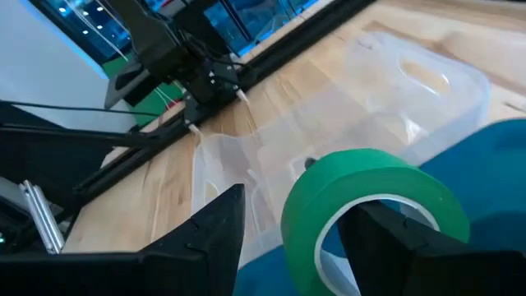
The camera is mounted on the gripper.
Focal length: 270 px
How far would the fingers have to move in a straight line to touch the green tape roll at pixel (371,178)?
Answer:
0.036 m
